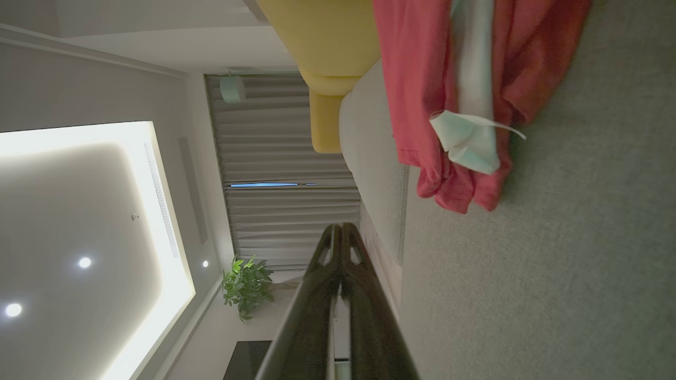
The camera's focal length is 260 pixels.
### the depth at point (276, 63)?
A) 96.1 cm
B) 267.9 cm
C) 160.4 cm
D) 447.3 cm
B)

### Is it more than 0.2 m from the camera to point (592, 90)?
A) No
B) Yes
A)

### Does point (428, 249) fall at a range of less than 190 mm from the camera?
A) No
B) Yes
A)

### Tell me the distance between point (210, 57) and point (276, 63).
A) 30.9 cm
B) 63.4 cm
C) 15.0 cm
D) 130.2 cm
B)

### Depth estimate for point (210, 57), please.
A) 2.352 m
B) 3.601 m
A)

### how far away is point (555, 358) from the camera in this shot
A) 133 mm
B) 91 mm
A)

